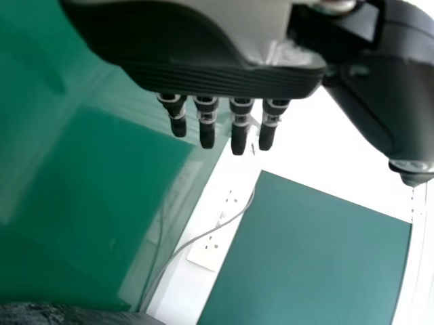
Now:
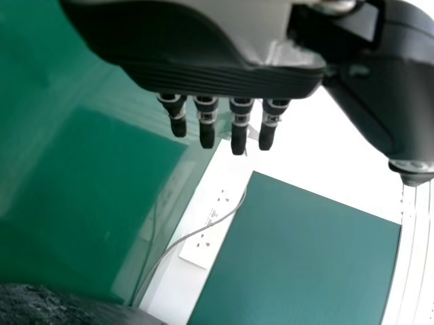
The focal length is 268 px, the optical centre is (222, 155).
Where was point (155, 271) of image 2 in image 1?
[162, 275]
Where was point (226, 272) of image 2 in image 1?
[235, 274]
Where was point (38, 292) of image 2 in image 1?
[41, 310]
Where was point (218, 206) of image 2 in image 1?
[226, 207]
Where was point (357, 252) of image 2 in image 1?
[367, 252]
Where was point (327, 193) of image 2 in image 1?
[337, 192]
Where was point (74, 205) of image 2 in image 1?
[77, 215]
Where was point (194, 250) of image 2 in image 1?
[202, 253]
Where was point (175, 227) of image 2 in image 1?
[183, 230]
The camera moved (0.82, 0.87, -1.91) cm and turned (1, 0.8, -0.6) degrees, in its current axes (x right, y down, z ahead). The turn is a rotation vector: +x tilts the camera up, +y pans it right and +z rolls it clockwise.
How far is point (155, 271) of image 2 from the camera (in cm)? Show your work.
Match in image 1: (162, 275)
Lens distortion: too large to triangulate
Depth by eye ~ 51.1 cm
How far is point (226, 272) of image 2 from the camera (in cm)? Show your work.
Match in image 1: (235, 274)
Lens distortion: too large to triangulate
Depth by eye ~ 55.4 cm
